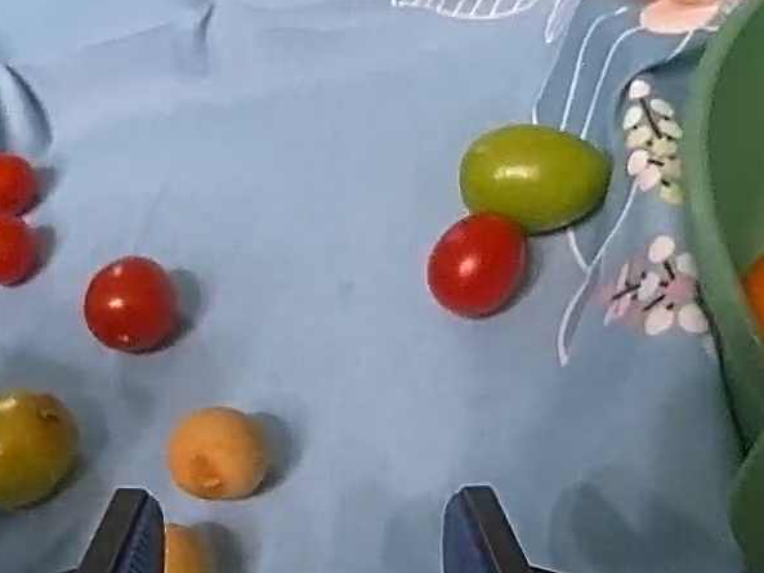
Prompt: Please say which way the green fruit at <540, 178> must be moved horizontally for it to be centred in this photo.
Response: Left.

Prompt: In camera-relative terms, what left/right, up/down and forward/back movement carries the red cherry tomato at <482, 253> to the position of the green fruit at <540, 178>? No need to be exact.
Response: Right 19 millimeters, up 22 millimeters, forward 4 millimeters.

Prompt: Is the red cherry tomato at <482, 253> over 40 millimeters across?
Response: No.

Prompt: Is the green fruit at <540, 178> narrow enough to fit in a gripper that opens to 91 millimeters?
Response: Yes.

